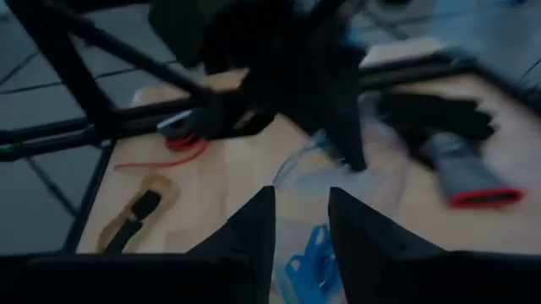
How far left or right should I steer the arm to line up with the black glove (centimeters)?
Roughly 22.1 centimetres right.
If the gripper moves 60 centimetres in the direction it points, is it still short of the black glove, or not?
no
